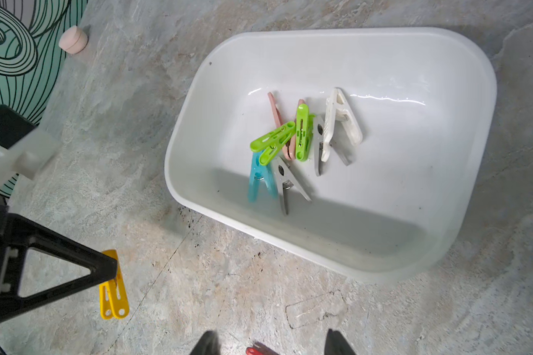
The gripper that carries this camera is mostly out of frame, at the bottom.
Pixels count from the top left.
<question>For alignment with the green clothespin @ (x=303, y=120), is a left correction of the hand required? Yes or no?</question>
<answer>No</answer>
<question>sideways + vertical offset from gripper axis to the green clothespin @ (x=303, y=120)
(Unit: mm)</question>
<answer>35 millimeters to the right; 41 millimeters up</answer>
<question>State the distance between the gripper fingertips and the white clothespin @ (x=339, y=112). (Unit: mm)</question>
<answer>214 millimeters</answer>
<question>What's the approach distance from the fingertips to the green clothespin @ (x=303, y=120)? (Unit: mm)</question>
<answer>191 millimeters</answer>
